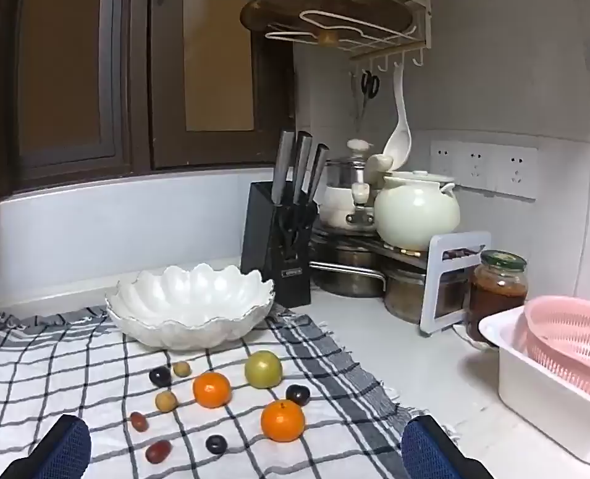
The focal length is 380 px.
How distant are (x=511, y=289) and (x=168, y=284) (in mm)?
616

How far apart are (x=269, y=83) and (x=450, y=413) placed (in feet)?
2.624

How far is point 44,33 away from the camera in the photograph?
66.1 centimetres

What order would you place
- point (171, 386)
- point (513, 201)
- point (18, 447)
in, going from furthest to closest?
point (513, 201), point (171, 386), point (18, 447)

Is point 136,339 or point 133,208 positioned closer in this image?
point 136,339

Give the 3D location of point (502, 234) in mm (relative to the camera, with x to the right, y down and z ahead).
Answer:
(395, -25, 649)

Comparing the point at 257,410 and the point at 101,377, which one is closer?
the point at 257,410

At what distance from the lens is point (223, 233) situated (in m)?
0.826

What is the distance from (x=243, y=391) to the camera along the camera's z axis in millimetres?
442

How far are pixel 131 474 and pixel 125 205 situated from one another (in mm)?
542

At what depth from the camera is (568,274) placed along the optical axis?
0.527 meters

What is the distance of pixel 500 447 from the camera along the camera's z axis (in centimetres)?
33.5

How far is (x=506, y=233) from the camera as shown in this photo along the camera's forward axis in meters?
0.642

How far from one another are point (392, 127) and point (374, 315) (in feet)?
1.245

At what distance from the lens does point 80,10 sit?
2.269 feet

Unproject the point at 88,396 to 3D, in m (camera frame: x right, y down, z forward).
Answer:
(-0.262, 0.194, 0.402)

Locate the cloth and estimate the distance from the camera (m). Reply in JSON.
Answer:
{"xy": [93, 391], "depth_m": 0.415}

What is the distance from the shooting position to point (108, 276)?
70.9 centimetres
